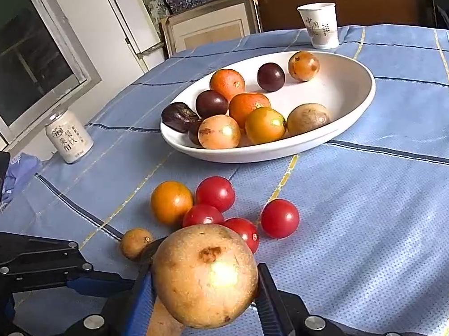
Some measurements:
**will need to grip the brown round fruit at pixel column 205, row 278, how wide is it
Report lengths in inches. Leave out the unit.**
1.6

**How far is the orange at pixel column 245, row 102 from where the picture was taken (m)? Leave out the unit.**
0.261

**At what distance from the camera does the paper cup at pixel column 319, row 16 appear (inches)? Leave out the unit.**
14.7

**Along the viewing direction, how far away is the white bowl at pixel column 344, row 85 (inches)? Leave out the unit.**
11.0

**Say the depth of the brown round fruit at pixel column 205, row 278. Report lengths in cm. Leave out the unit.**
9.7

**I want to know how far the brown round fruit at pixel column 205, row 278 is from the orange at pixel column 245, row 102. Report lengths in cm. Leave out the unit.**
21.0

